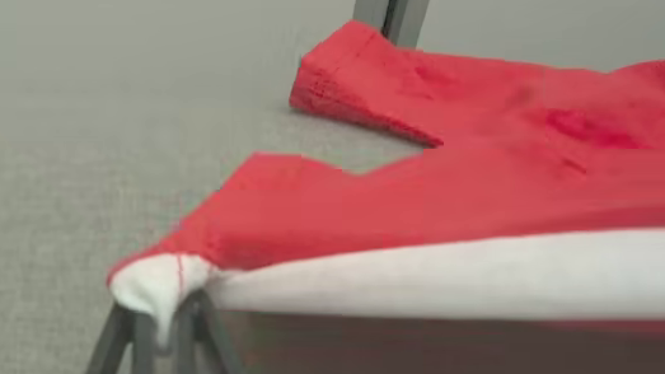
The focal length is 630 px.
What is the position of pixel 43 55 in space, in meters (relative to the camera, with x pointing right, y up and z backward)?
(-0.260, 0.125, -0.543)

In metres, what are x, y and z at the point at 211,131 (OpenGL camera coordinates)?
(-0.053, 0.025, -0.275)

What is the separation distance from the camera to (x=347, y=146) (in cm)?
28.0

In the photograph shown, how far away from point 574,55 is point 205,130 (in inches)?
18.78

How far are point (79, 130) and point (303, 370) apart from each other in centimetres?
16.1

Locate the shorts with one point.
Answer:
[510,116]

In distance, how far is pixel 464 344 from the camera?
18.0cm

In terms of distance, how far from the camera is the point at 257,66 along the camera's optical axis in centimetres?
59.7

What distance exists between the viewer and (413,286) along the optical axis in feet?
0.36

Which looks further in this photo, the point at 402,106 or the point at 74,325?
the point at 402,106

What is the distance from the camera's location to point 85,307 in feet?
0.55

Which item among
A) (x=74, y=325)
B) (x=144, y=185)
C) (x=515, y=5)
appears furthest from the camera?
(x=515, y=5)

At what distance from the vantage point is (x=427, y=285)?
0.11 meters

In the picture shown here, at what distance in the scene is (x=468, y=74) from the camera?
358 mm

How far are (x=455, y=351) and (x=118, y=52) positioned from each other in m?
0.47

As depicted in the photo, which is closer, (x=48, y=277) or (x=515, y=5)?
(x=48, y=277)

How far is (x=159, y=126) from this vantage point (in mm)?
274

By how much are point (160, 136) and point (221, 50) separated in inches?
13.13
